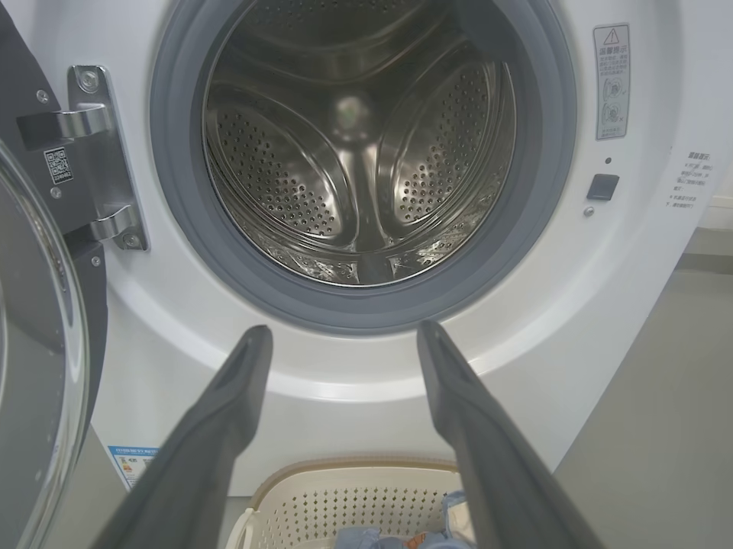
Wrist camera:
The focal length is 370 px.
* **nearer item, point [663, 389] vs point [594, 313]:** point [594, 313]
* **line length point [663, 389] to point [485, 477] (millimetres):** 947
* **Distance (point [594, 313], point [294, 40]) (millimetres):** 507
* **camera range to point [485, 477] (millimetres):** 64
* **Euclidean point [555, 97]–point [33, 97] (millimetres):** 345
